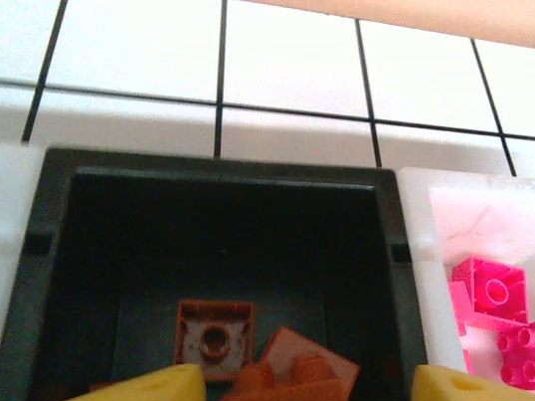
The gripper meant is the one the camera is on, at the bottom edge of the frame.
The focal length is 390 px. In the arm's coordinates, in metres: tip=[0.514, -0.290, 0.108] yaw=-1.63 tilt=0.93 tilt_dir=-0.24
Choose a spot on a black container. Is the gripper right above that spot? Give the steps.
Black container: at (134, 234)
Spot straight below the gripper: (289, 391)
Error right in the picture ≈ -0.058 m
Error up in the picture ≈ 0.062 m
Picture right, in the arm's axes = (cos(yaw), sin(yaw)) = (cos(-1.63), sin(-1.63)) = (-0.059, -0.998)
Picture up, in the arm's axes = (-sin(yaw), cos(yaw)) = (0.998, -0.059)
Move = error right × picture right + error up × picture up = -0.058 × (-0.059, -0.998) + 0.062 × (0.998, -0.059) = (0.065, 0.054) m
Target = tip + move = (0.514, -0.290) + (0.065, 0.054) = (0.579, -0.236) m
Distance to move = √(0.065² + 0.054²) = 0.085 m
Lined up (within 0.02 m)? 0.085 ≥ 0.02, so no
